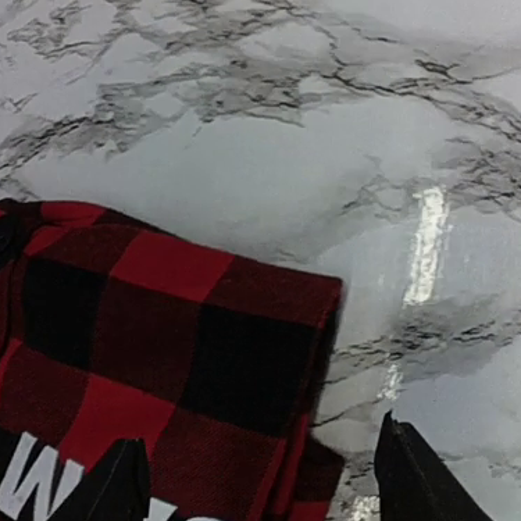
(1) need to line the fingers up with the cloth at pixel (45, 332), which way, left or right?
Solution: Left.
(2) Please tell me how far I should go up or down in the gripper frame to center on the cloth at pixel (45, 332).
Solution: Down by 1.2 in.
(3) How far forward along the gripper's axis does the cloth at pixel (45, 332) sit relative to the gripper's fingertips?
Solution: Roughly 3.0 in.
